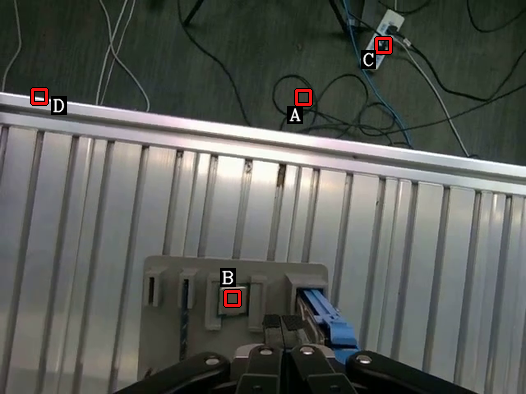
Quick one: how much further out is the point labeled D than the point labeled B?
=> It's 84.2cm farther away.
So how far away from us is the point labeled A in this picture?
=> About 123.6cm from the camera.
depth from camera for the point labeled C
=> The camera is 122.7cm from the point labeled C.
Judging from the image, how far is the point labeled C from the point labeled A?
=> Roughly 36.3cm in a straight line.
